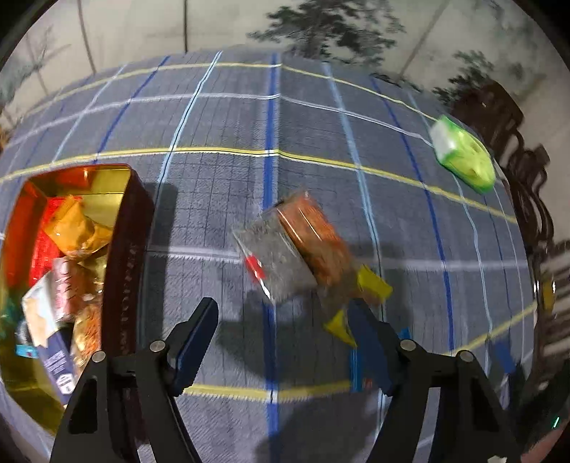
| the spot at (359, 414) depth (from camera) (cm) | 14 |
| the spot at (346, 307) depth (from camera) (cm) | 16 |
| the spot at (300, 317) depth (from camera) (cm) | 16 |
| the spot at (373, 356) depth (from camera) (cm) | 7 |
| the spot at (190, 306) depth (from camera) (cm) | 15 |
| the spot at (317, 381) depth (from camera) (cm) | 14 |
